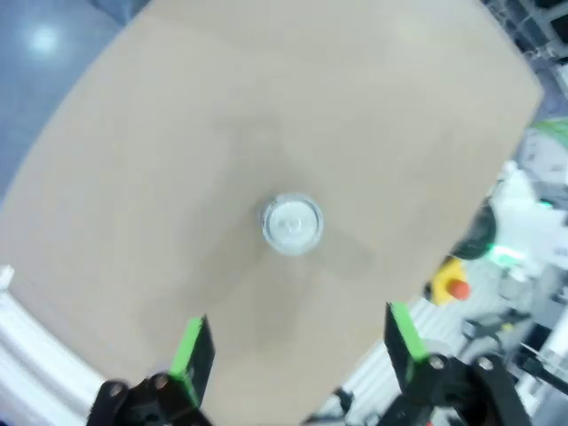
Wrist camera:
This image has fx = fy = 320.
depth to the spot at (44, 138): 14 inches.
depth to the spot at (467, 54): 17 inches.
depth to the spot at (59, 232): 15 inches.
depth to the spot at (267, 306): 17 inches.
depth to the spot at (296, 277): 17 inches.
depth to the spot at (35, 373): 15 inches.
